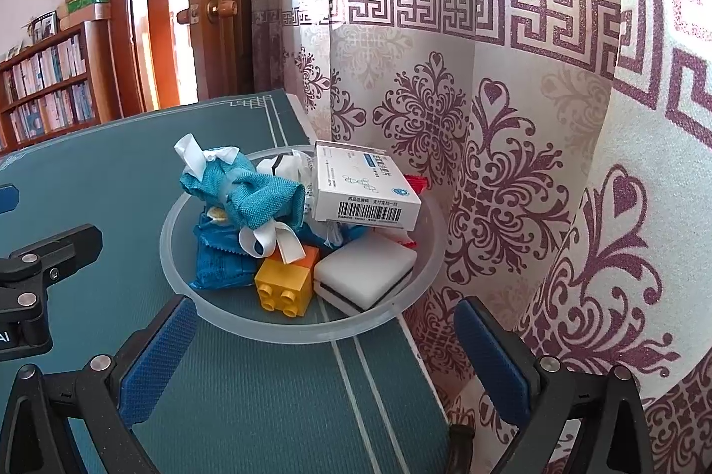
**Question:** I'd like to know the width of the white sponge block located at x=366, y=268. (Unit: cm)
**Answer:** I'd put it at 6.8 cm.

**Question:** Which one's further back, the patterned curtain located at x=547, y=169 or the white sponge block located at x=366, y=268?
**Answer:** The white sponge block is deeper.

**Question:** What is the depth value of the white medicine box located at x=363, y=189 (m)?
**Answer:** It's roughly 0.178 m from the lens.

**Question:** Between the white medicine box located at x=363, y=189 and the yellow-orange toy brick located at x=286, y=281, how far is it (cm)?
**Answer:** ~7.4 cm

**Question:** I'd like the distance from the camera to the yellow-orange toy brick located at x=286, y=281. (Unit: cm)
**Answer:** Roughly 18.6 cm from the viewpoint.

